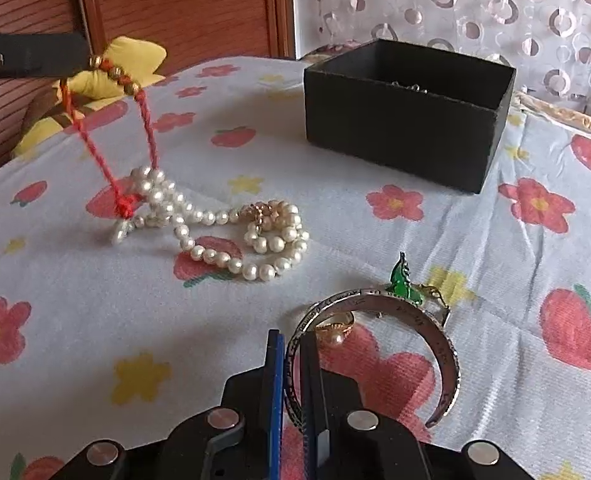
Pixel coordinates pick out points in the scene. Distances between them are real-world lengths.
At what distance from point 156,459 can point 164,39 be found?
3.541 ft

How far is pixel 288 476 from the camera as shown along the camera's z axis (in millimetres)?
111

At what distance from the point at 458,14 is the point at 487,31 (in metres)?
0.169

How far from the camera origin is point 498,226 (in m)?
0.200

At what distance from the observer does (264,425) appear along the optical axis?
0.079 metres

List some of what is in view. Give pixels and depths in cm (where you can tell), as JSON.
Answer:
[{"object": "pearls", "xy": [225, 232], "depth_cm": 20.7}, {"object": "box", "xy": [404, 125], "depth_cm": 22.3}, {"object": "ring", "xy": [335, 326]}, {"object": "sheet", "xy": [56, 357], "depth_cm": 14.6}, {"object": "red cord", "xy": [118, 150]}, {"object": "bangle", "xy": [445, 364]}]

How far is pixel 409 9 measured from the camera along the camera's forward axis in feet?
5.782

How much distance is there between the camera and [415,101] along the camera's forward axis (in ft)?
0.681

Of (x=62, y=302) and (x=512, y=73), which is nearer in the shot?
(x=62, y=302)

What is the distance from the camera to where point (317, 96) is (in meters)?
0.246

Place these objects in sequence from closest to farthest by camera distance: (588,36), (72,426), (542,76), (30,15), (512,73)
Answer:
(72,426) < (512,73) < (30,15) < (588,36) < (542,76)

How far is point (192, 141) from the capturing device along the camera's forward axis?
295mm

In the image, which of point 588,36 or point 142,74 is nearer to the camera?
point 142,74

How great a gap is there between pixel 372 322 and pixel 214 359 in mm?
67

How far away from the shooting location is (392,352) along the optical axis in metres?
0.146

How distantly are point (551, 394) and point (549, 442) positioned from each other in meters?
0.022

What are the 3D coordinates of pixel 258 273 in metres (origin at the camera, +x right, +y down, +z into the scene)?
(-0.017, 0.016, 0.181)

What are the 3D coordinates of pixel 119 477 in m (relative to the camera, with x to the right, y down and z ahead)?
(-0.035, 0.047, 0.060)
